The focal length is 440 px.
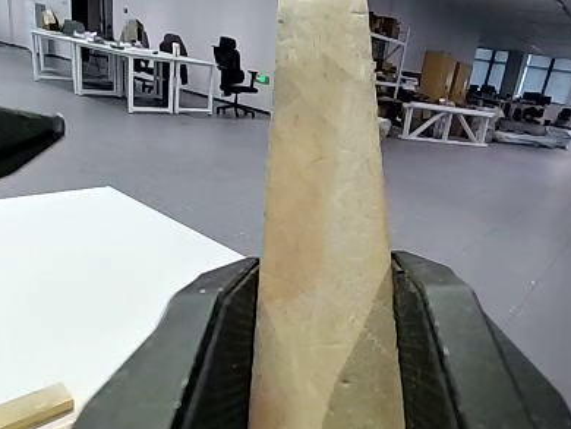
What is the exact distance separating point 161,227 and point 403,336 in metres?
0.66

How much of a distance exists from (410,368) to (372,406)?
12 millimetres

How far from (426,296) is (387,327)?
0.02 metres

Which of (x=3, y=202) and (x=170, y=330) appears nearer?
(x=170, y=330)

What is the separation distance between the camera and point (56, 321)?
0.45m

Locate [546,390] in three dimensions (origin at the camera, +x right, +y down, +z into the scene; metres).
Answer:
(0.035, 0.024, 0.057)

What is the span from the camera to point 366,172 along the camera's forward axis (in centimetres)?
10.2

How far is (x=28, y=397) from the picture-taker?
0.34 meters

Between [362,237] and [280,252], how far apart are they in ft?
0.06

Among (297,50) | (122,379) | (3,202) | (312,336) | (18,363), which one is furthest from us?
(3,202)

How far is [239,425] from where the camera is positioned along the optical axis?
0.07 metres

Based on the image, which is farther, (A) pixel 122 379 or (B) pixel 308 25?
(B) pixel 308 25

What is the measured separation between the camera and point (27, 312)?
18.14 inches

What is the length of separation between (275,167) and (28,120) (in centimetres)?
10.3

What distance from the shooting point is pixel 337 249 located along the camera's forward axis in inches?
3.68

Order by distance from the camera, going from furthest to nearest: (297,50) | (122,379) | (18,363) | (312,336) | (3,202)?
1. (3,202)
2. (18,363)
3. (297,50)
4. (312,336)
5. (122,379)

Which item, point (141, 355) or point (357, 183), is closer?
point (141, 355)

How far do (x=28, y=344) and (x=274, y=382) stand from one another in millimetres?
412

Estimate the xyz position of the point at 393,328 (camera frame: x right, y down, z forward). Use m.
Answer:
(0.021, 0.023, 0.085)

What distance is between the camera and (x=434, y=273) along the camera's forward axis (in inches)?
3.13

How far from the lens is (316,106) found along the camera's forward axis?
110 mm

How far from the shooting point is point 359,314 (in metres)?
0.09

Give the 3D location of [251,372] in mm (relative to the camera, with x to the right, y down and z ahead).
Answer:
(-6, 30, 83)
